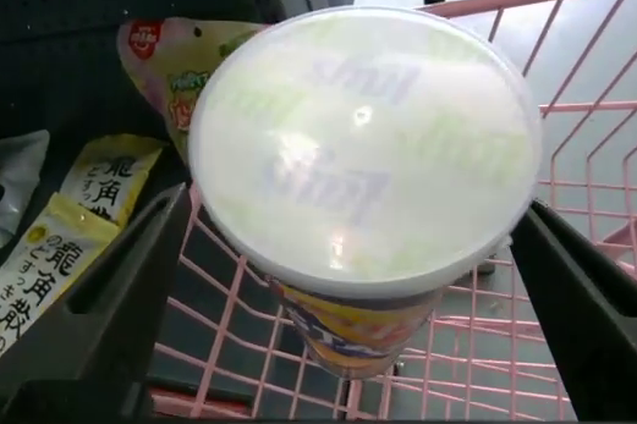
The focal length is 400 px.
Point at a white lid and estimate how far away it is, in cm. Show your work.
Location: (366, 138)
Endpoints: (190, 152), (539, 152)
Size in pixels = 539 - 190 = 349 px
True size ≈ 6.6 cm
Depth = focal length × true size / size in pixels = 400 × 6.6 / 349 = 7.6 cm
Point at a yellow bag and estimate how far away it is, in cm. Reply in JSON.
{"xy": [70, 235], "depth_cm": 46.8}
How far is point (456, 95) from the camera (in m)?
0.079
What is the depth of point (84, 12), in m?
0.369
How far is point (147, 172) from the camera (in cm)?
49.3
